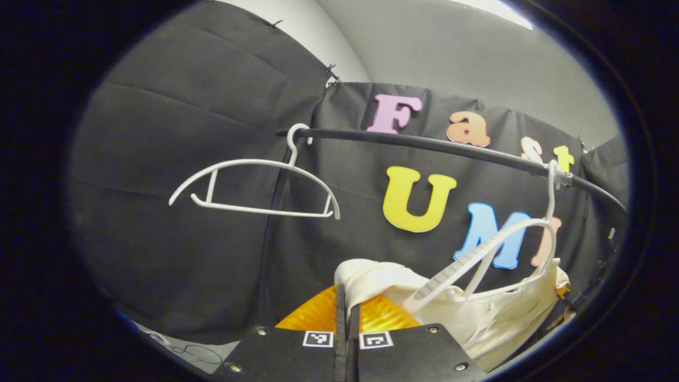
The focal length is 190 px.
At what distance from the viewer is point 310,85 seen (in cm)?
102.4

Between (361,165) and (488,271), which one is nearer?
(488,271)

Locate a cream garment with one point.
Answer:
(500, 314)

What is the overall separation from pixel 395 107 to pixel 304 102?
543mm

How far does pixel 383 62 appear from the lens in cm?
195.8

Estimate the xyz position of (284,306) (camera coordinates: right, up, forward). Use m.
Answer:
(-0.333, -0.767, 0.885)

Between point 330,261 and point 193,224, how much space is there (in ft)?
2.166

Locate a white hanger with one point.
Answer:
(489, 258)

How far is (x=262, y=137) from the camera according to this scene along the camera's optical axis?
83.0 centimetres

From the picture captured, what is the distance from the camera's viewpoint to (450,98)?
2.794 feet

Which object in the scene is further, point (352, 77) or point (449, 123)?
point (352, 77)

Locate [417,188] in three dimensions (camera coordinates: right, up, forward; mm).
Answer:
(364, 13, 834)

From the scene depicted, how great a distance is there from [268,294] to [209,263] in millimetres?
448

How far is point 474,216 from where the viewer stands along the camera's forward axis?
68.8cm

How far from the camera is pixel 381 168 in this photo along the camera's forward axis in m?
0.913

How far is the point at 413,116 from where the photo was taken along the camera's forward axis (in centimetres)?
92.0

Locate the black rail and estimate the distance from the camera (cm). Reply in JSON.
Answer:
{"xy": [441, 146], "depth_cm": 23.7}

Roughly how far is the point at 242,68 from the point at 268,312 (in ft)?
4.992

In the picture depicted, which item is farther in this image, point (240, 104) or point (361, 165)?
point (361, 165)

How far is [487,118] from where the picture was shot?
74.0 centimetres
